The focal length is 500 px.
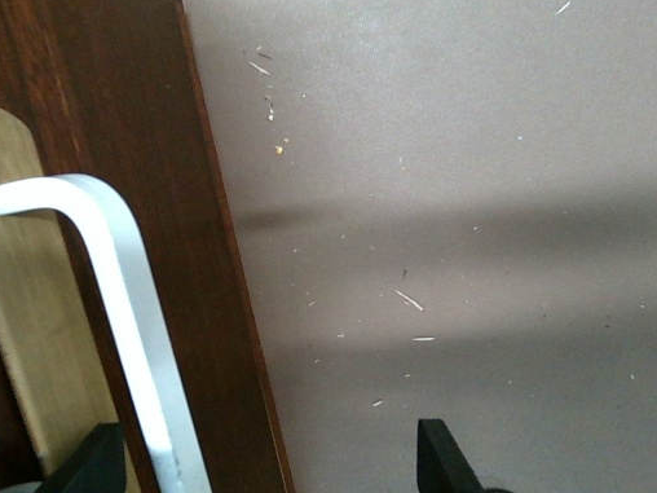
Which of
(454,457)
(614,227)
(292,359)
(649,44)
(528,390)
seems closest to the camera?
(454,457)

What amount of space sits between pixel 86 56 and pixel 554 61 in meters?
0.188

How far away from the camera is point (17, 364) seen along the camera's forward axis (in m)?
0.117

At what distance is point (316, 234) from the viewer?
0.863 feet

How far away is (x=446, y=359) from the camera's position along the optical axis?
26.5cm

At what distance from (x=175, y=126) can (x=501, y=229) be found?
159mm

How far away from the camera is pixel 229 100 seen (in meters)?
0.255

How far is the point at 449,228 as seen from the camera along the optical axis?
9.77 inches

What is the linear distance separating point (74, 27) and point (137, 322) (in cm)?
10.8

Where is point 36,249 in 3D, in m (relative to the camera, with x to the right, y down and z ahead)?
(-0.077, 0.001, 0.127)

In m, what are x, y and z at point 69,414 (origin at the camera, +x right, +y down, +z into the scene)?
(-0.069, 0.045, 0.129)

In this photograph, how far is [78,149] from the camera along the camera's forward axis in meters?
0.157

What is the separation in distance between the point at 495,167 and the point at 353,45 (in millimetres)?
87

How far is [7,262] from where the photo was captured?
0.386ft

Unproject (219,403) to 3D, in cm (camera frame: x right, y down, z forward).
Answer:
(-5.0, 7.2, 22.8)

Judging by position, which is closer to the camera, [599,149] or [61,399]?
[61,399]

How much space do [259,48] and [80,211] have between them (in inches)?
6.30

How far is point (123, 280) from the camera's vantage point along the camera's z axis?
4.65 inches

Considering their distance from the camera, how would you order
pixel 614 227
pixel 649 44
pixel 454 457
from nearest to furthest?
pixel 454 457 → pixel 649 44 → pixel 614 227

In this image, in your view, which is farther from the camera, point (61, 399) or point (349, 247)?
point (349, 247)

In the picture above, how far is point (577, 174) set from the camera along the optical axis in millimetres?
230

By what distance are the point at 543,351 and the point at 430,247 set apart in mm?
76

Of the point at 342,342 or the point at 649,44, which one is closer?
the point at 649,44
